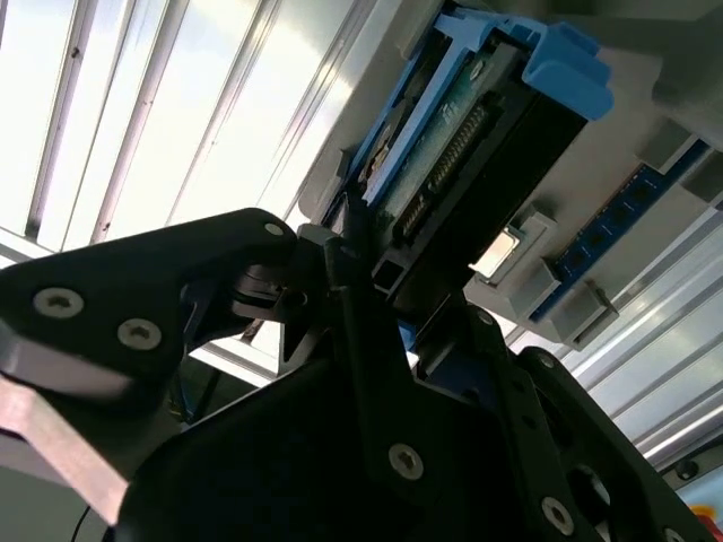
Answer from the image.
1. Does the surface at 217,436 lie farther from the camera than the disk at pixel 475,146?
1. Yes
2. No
2.
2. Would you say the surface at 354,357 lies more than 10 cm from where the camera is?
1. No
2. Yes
1.
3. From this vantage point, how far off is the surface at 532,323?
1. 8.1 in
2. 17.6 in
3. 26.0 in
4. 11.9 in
4.
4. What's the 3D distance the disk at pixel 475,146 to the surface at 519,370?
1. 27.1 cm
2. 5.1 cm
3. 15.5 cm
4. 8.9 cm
2.
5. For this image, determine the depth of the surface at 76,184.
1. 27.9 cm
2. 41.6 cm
1.
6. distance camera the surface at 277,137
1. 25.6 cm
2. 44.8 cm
1.
